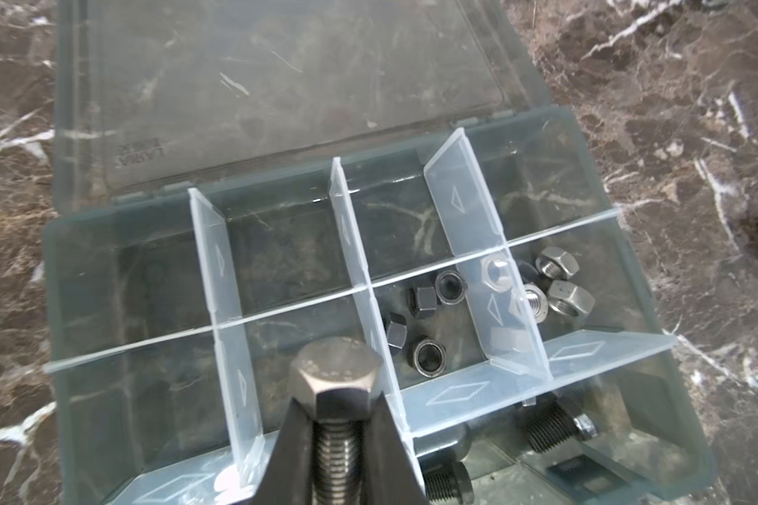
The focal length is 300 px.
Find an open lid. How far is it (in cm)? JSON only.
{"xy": [281, 66], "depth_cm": 22.7}
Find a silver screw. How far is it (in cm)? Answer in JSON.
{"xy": [335, 371], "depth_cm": 7.7}
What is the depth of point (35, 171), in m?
0.200
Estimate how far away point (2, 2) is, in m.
0.220
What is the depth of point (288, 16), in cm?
23.6
